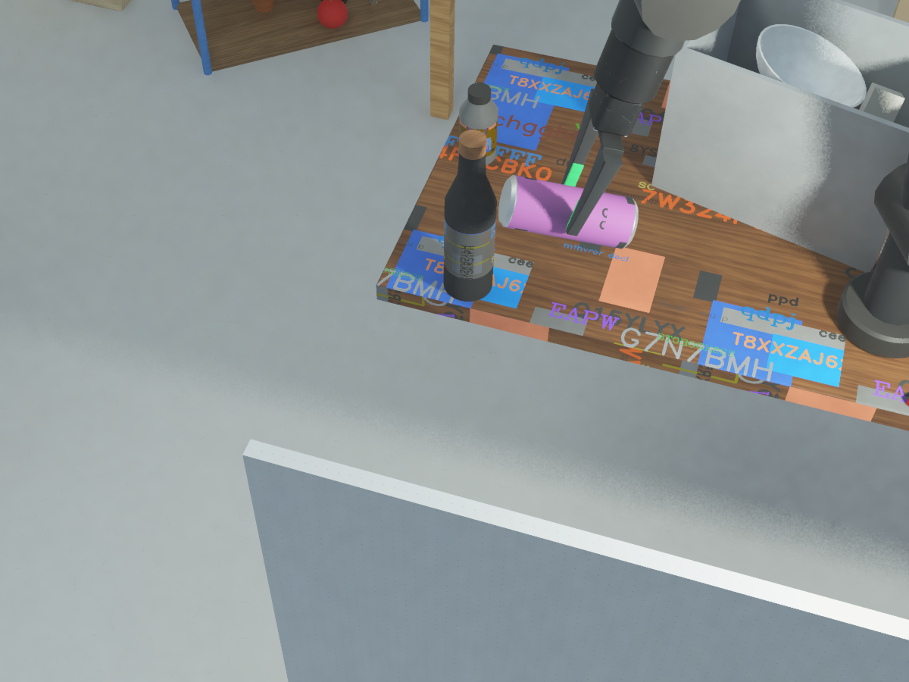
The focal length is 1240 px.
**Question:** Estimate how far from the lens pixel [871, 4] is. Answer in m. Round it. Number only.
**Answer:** 3.4

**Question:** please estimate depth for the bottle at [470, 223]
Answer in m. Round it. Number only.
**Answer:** 1.4

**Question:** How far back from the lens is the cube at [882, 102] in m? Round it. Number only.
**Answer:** 1.5

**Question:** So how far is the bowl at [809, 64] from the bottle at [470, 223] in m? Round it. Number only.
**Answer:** 0.5

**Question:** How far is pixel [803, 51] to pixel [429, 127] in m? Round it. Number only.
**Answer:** 1.6

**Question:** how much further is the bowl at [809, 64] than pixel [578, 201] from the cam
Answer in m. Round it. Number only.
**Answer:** 0.4

